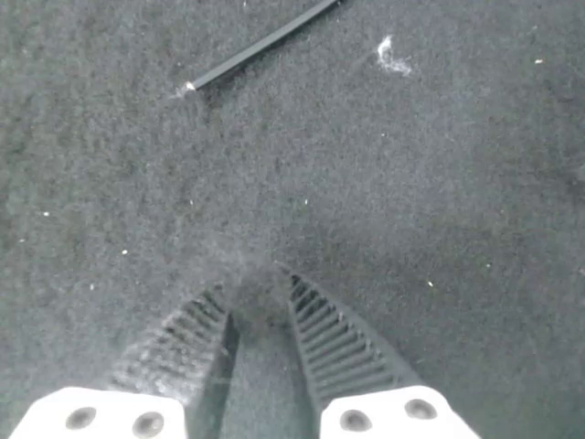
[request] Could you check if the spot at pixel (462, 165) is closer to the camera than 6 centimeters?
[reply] No.
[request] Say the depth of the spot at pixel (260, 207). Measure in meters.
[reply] 0.135
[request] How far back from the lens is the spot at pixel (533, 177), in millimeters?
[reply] 132
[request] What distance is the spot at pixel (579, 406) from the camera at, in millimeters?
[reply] 130
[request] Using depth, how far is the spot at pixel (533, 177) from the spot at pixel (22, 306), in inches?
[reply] 6.7
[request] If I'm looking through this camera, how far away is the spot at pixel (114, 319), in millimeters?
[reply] 135
